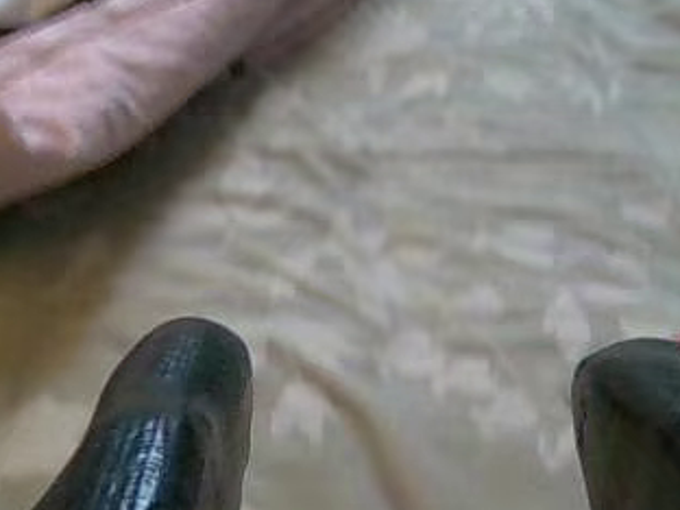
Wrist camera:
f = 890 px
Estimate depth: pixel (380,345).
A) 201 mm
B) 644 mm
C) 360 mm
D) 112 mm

C

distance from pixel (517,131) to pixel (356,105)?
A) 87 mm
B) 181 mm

A

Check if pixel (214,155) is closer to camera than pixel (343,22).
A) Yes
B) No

A

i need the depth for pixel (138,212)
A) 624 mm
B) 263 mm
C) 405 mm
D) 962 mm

C

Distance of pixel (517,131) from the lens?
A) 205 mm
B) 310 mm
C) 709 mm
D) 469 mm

D

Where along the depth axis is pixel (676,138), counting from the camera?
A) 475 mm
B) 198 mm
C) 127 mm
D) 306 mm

A

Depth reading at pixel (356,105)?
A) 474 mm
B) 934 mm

A

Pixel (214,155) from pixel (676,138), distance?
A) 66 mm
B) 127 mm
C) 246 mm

C

